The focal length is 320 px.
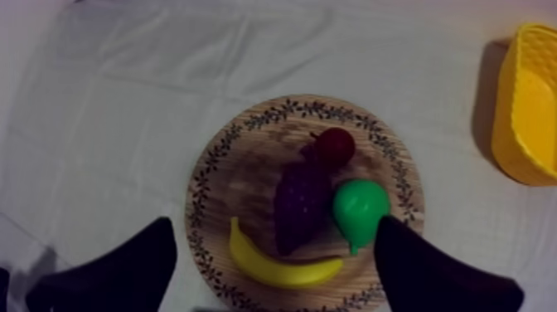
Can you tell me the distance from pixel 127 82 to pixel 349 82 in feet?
1.163

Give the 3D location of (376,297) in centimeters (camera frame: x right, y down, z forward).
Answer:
(10.8, 17.0, 35.4)

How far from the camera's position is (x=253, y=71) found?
452 millimetres

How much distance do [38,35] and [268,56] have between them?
22.49 inches

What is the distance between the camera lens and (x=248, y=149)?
0.421 m

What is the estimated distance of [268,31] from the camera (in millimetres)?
466

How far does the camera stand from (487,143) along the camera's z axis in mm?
390

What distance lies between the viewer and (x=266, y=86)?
44.4 cm

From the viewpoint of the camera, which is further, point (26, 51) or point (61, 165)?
point (26, 51)

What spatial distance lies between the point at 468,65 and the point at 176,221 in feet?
1.581

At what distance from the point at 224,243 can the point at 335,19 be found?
1.181 feet

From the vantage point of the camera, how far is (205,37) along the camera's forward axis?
478 millimetres

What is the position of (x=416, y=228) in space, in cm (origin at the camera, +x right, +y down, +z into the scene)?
(15.8, 8.8, 36.7)

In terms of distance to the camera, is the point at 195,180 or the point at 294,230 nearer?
the point at 294,230

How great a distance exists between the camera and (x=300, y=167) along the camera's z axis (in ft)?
1.207

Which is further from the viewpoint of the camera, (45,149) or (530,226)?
(45,149)

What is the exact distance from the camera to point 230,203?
0.410 metres

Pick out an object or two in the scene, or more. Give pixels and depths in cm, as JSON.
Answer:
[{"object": "grapes", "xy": [301, 200], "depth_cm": 35.4}, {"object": "basket", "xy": [530, 117], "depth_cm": 39.3}]
